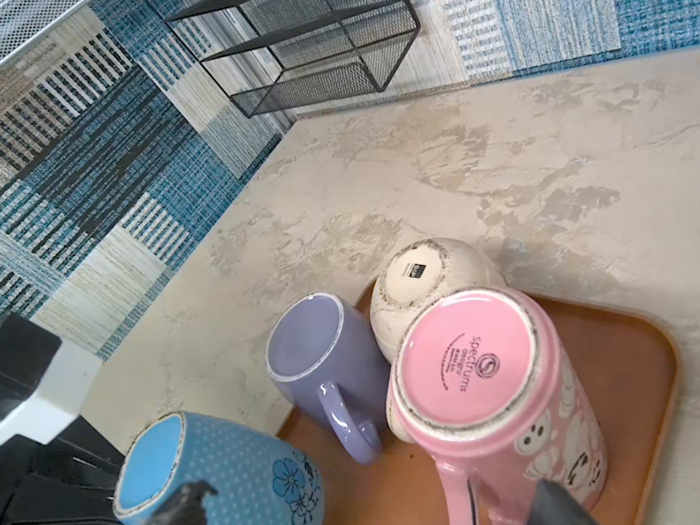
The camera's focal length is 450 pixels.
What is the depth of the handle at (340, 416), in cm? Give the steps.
Actual span: about 5.7 cm
Edges: (317, 393), (378, 455)
Apparent span = sqrt((378 - 317)^2 + (455 - 393)^2) = 87 px
Depth = focal length * actual span / apparent span = 450 * 5.7 / 87 = 29.5 cm
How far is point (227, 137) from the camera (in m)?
0.875
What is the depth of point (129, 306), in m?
0.776
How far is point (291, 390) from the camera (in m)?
0.320
